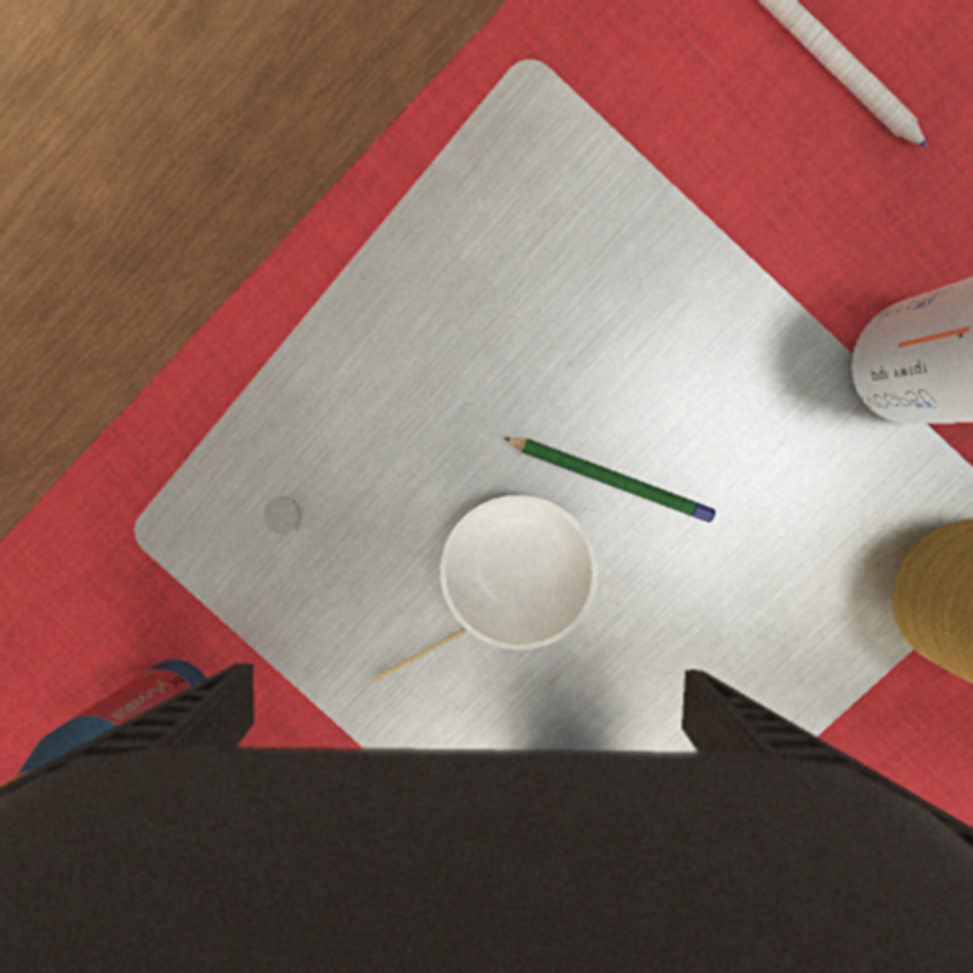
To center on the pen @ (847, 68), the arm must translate right.
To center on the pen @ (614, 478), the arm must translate right.
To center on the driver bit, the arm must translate left.
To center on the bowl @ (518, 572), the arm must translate right.
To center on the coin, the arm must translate left.
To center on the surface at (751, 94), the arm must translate right.
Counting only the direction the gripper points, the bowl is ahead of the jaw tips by 7.7 inches.
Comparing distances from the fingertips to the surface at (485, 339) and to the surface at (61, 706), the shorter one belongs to the surface at (485, 339).
